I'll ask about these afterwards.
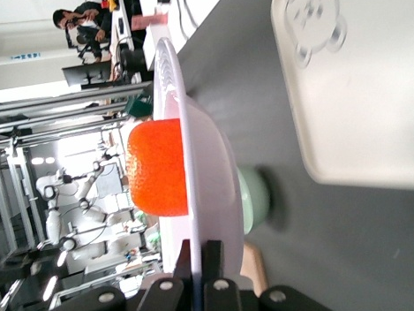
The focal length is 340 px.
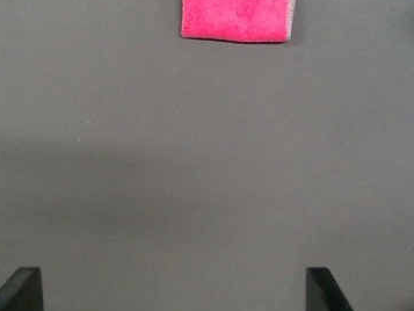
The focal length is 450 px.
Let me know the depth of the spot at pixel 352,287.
0.560m
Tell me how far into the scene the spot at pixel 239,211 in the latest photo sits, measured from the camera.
0.549m
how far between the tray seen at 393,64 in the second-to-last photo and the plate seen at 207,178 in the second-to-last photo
0.261m
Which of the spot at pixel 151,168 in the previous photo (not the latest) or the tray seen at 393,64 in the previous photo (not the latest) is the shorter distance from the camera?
the spot at pixel 151,168 in the previous photo (not the latest)
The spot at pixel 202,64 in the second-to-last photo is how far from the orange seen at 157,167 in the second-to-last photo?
0.687m
